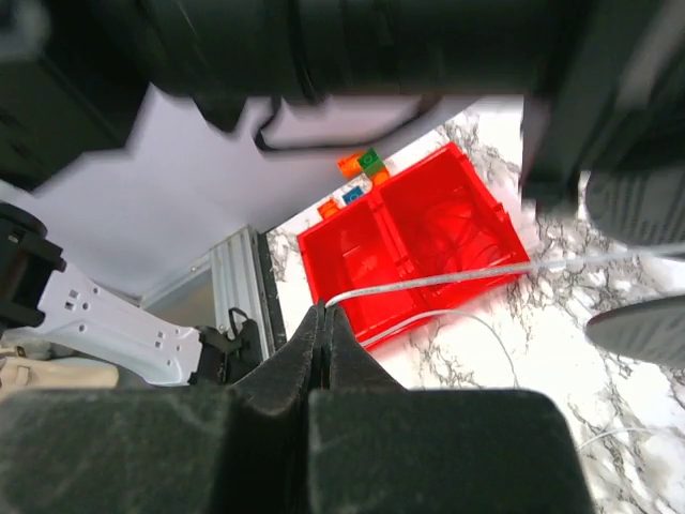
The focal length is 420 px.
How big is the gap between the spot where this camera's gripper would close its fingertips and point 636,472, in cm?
37.0

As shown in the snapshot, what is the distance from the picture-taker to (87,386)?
2.294ft

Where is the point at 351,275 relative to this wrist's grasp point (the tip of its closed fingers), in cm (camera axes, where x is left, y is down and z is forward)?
(-1.5, 0.4, 45.4)

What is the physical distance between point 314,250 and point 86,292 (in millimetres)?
284

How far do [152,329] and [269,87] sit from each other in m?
0.392

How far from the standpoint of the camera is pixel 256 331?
0.643m

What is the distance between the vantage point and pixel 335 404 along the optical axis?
1.33 inches

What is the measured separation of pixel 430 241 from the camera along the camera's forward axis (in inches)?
22.10

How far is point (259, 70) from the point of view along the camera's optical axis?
0.342 feet

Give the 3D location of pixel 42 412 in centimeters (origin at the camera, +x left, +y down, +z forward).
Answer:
(2.4, 1.2, 3.3)

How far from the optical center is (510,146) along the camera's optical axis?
571 mm

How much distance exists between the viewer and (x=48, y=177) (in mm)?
139

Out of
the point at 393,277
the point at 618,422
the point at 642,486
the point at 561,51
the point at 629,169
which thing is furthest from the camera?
the point at 393,277

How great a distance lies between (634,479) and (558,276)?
0.658 feet

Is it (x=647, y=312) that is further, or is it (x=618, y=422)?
(x=618, y=422)

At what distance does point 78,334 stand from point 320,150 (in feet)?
1.449

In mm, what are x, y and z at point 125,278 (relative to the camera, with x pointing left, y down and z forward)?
(417, 37, 794)

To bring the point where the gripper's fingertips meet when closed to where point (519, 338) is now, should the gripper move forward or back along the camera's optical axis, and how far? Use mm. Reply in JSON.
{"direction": "forward", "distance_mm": 305}

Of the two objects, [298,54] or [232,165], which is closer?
[298,54]

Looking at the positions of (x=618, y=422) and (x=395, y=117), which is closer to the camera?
(x=618, y=422)

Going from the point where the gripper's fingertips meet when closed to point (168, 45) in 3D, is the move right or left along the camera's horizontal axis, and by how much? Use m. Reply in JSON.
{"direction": "left", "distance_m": 0.038}

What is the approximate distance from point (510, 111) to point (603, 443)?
0.437 meters

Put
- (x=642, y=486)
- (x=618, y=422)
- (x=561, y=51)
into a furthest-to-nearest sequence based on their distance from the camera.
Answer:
(x=618, y=422), (x=642, y=486), (x=561, y=51)

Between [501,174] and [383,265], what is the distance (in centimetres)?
19.8

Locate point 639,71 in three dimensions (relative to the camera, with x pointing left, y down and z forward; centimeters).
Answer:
(-5.7, -3.6, 8.0)

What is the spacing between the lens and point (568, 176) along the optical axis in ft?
0.374

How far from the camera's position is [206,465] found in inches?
1.31
